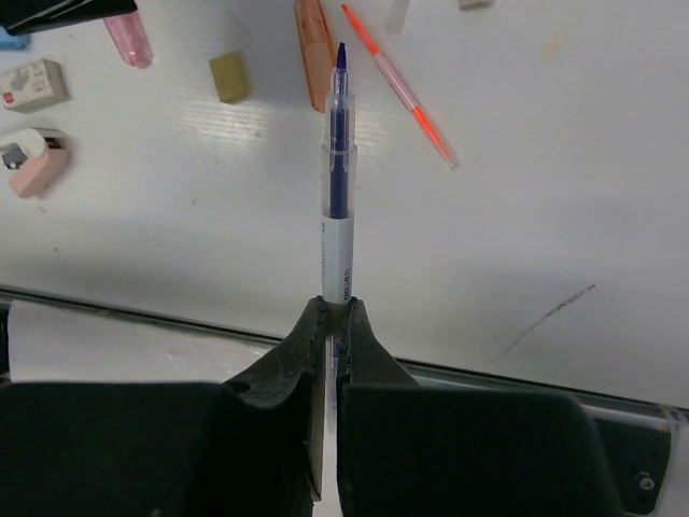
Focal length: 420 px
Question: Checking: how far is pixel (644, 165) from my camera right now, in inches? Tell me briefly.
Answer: The depth of pixel (644, 165) is 11.5 in.

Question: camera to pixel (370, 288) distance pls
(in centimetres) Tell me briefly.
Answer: The z-distance from the camera to pixel (370, 288) is 35.0 cm.

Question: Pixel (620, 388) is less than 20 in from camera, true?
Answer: Yes.

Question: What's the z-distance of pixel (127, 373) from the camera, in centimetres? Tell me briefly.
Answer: The distance from the camera to pixel (127, 373) is 40.9 cm.

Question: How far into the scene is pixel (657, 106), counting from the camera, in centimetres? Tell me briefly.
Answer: Seen from the camera, pixel (657, 106) lies at a depth of 28.5 cm.

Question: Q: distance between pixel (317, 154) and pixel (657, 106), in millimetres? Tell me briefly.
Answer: The distance of pixel (317, 154) from pixel (657, 106) is about 243 mm.

